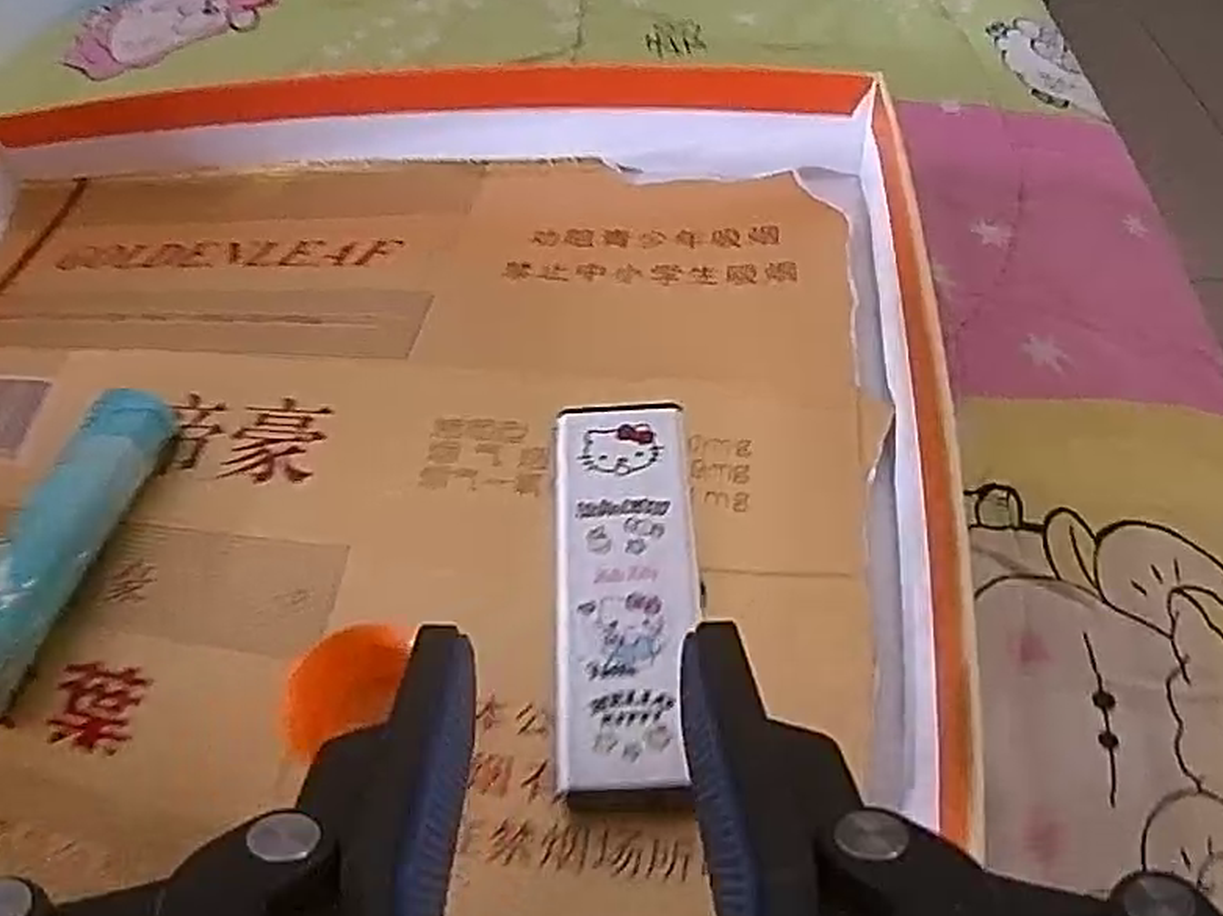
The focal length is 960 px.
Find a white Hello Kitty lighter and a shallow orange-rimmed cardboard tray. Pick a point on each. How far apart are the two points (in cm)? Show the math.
White Hello Kitty lighter: at (625, 495), depth ≈ 17.8 cm
Shallow orange-rimmed cardboard tray: at (364, 282), depth ≈ 24.5 cm
Gap across the image ≈ 8.1 cm
Depth gap = 24.5 - 17.8 = 6.7 cm
Total distance = √(gap across the image² + depth gap²) = √(8.1² + 6.7²) = 10.5 cm
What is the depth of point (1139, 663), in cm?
15.9
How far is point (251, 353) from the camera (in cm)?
23.0
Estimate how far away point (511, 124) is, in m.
0.267
